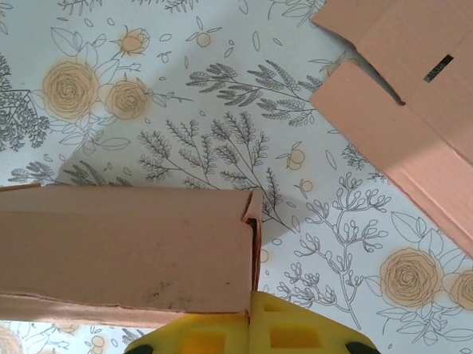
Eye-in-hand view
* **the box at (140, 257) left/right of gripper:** left
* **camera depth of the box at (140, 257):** 3.6in
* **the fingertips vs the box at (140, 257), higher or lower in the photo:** lower
